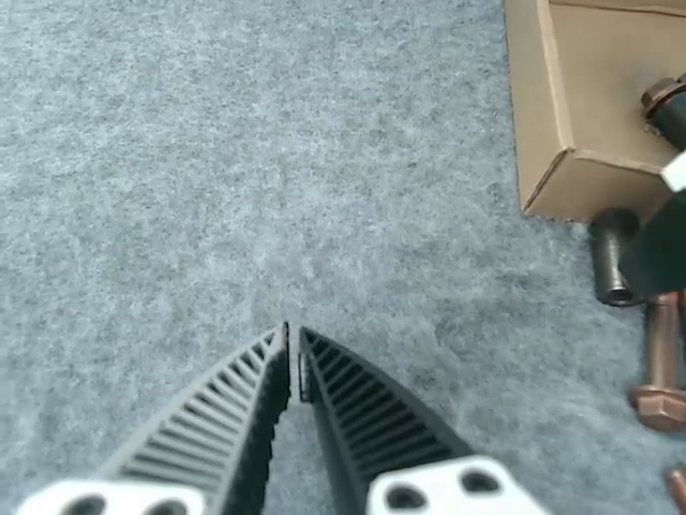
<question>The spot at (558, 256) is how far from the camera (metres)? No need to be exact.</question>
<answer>That's 0.19 metres.</answer>
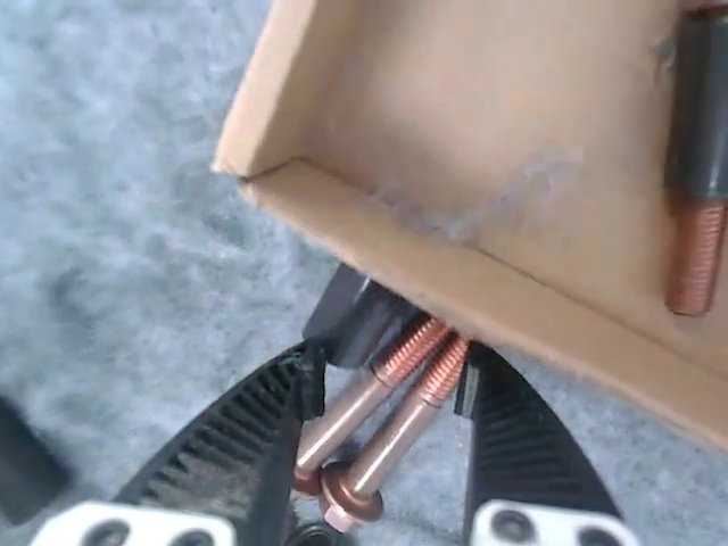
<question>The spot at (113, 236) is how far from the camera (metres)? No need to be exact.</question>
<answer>That's 0.13 metres.</answer>
